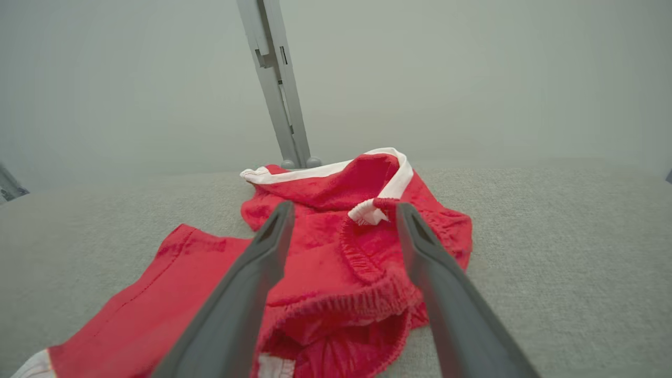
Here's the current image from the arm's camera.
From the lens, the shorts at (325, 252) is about 19 centimeters away.
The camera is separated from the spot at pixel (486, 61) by 51 centimeters.
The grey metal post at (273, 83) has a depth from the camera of 58 centimeters.
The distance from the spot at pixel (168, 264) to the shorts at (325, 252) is 14 centimeters.
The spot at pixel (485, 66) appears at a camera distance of 51 centimeters.
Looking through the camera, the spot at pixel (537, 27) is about 46 centimeters away.
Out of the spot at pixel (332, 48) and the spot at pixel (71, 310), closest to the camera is the spot at pixel (71, 310).
